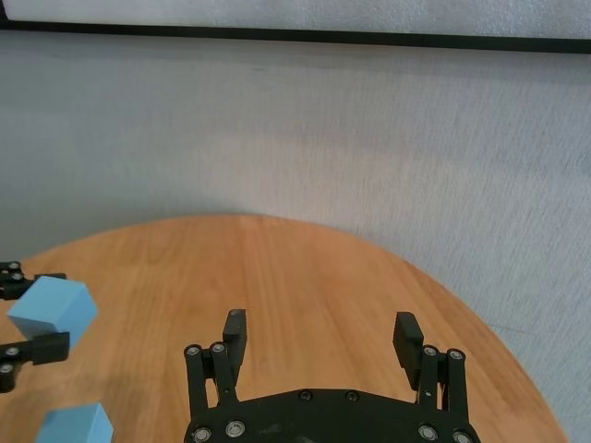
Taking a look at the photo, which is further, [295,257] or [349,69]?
[295,257]

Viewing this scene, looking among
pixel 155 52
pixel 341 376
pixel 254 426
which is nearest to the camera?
pixel 254 426

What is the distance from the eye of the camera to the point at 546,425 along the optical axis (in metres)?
0.27

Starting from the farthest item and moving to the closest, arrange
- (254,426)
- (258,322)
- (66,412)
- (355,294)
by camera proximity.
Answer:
(355,294) > (258,322) > (66,412) > (254,426)

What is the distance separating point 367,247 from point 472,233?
5.25 inches

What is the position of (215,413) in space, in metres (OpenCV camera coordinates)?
(-0.022, 0.053, 0.102)

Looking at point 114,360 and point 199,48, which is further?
point 199,48

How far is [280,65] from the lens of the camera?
17.08 inches

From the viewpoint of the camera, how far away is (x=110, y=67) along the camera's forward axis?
50.8cm

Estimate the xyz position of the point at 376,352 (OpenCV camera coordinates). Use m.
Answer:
(0.073, 0.116, 0.329)

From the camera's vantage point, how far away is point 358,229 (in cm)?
50.9

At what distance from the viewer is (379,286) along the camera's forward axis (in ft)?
1.33

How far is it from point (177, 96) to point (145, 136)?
0.09 meters

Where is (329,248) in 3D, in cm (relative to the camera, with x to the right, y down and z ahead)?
(4.3, 3.2, 47.1)

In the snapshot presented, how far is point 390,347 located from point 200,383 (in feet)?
0.81

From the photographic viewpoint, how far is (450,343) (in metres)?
0.34

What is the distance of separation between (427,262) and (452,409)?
1.310ft

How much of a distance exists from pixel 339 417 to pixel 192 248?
1.304 feet

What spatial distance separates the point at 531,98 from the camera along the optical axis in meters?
0.37

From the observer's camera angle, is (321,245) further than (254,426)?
Yes

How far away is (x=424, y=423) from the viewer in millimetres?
99

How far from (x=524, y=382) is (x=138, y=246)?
0.44 metres

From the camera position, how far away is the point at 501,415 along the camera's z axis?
277mm
